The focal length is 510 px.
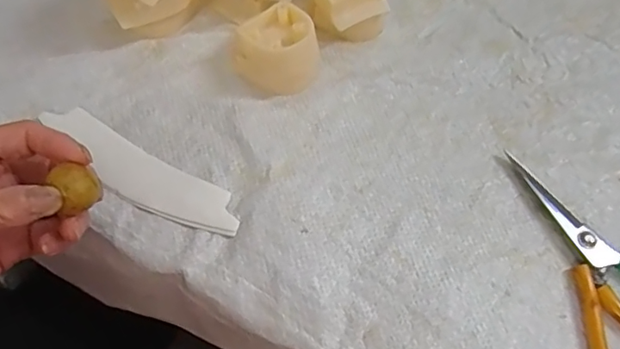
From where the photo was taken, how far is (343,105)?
0.38m

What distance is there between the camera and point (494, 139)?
0.38m

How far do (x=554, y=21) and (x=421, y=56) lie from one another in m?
0.12

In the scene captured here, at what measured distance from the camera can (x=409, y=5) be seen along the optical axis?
43.1 cm

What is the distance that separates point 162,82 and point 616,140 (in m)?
0.34

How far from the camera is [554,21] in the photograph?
432 mm

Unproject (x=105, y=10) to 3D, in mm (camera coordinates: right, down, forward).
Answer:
(-162, -129, 401)

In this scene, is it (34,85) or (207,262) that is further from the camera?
(34,85)

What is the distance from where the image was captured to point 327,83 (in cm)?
38.8

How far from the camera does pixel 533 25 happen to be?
0.43 m

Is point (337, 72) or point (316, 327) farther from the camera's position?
point (337, 72)

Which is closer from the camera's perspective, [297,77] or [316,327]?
[316,327]

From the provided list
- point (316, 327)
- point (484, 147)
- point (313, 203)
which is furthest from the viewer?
point (484, 147)

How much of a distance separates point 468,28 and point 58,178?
330 millimetres

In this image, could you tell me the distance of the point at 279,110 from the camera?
1.225 feet

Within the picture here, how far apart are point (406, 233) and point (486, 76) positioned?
150 millimetres

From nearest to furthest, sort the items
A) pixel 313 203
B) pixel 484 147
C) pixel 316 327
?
pixel 316 327, pixel 313 203, pixel 484 147

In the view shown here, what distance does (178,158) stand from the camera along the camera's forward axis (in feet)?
1.15

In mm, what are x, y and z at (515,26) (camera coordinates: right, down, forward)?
(166, -120, 426)

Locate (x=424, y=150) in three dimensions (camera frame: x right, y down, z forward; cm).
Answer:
(8.1, -1.7, 36.8)

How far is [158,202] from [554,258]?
0.26 m

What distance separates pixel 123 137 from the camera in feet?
1.15

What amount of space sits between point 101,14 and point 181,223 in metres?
0.19
